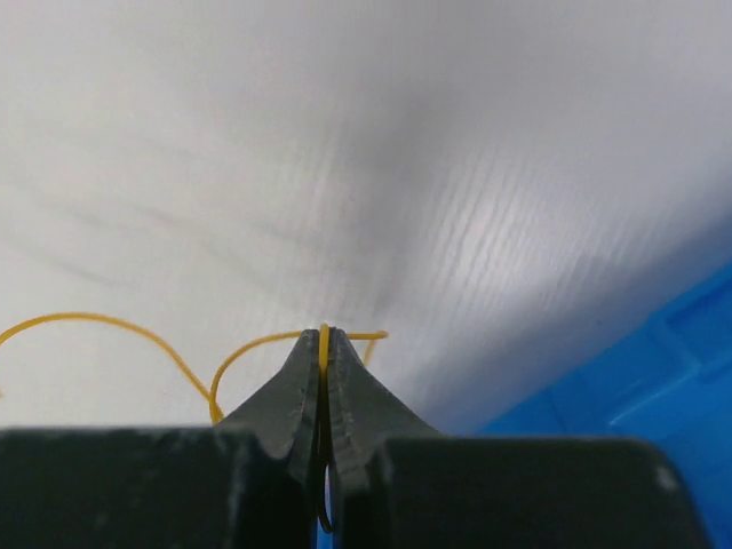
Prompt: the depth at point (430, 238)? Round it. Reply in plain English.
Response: I'd say 20 cm.

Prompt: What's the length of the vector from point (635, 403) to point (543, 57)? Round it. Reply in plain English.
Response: Best guess: 12 cm.

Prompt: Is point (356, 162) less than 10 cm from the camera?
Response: nope

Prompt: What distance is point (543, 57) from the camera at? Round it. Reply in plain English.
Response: Somewhere near 17 cm.

